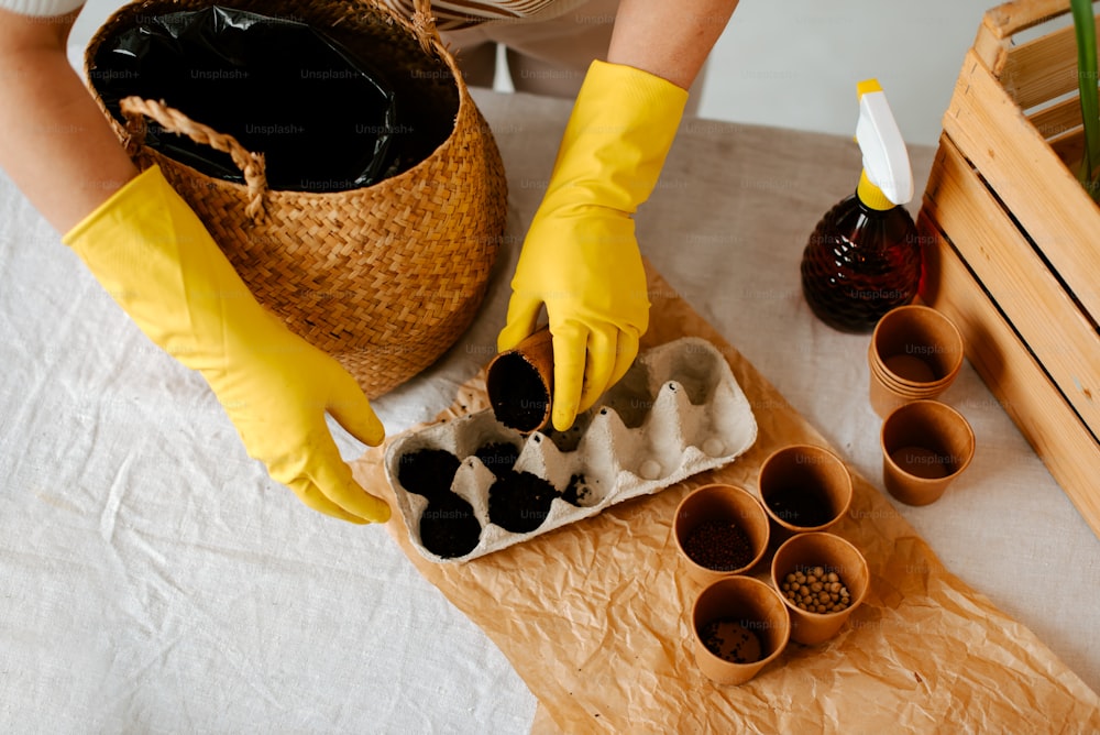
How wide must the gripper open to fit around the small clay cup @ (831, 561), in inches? I'd put it at 2.6 inches.
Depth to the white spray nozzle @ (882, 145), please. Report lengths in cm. Roughly 88.4 centimeters.
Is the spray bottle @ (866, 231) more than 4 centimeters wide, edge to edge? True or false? true
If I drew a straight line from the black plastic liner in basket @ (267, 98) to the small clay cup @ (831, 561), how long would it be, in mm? Looks like 515 millimeters.
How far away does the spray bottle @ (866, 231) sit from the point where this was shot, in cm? Approximately 95.6 centimeters.
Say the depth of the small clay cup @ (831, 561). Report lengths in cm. Close to 92.0 centimeters.
